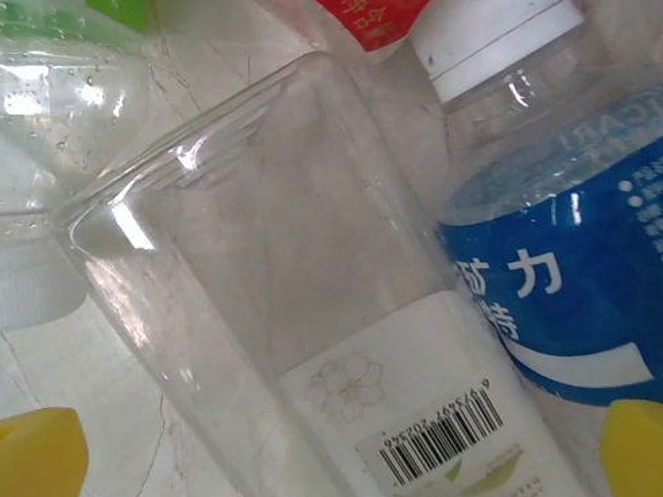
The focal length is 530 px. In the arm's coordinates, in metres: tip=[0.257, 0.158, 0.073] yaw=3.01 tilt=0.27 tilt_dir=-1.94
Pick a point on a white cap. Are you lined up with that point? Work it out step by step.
White cap: at (504, 8)
Going straight down, the gripper lands at: (332, 366)
Gap right in the image ~ 0.031 m
Gap up in the image ~ 0.073 m
Image right, in the arm's axes = (cos(yaw), sin(yaw)) = (cos(3.01), sin(3.01)) = (-0.991, 0.131)
Image up, in the arm's axes = (-sin(yaw), cos(yaw)) = (-0.131, -0.991)
Move = gap right * image right + gap up * image up = 0.031 * (-0.991, 0.131) + 0.073 * (-0.131, -0.991) = (-0.040, -0.068) m
New position = tip + move = (0.257, 0.158) + (-0.040, -0.068) = (0.217, 0.090) m
Length of the move = sqrt((-0.040)**2 + (-0.068)**2) = 0.079 m
Lined up (within 0.02 m)? 0.079 >= 0.02, so no
